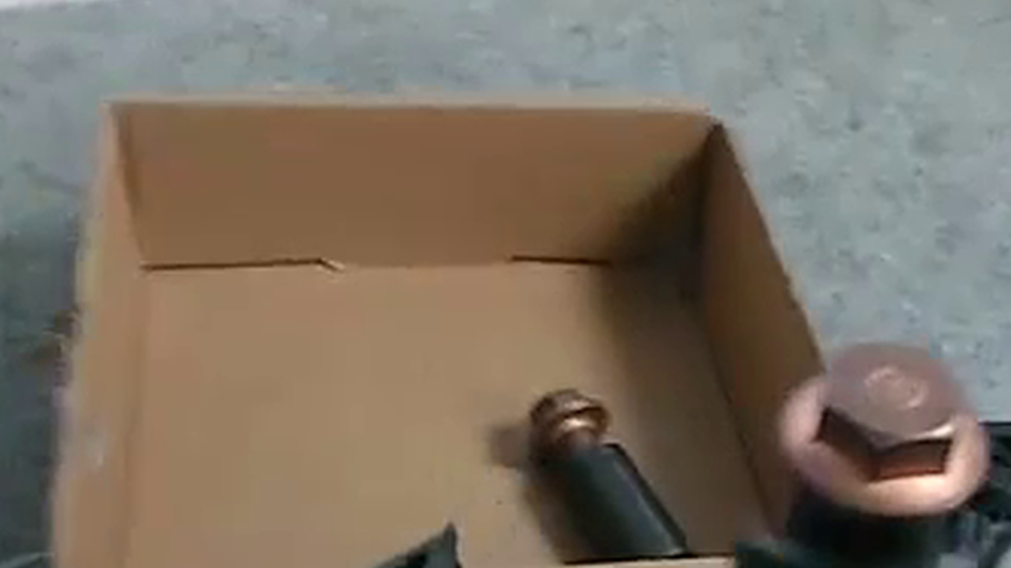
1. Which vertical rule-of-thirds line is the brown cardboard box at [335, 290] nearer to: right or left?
left
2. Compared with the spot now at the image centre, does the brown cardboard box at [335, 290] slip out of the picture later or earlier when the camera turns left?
later
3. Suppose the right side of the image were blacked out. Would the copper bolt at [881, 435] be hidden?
yes
